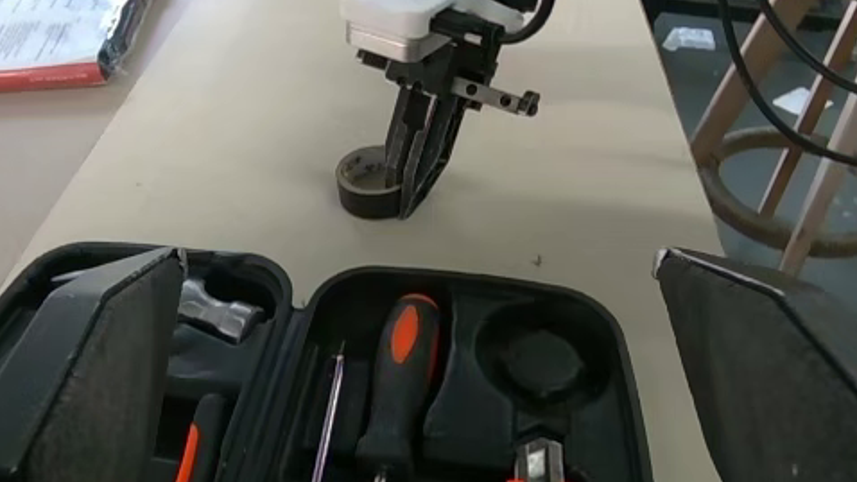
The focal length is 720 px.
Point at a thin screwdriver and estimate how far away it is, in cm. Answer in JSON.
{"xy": [404, 368], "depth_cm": 28.6}
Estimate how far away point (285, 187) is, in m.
0.41
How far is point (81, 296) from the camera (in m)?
0.08
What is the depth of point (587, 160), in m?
0.41
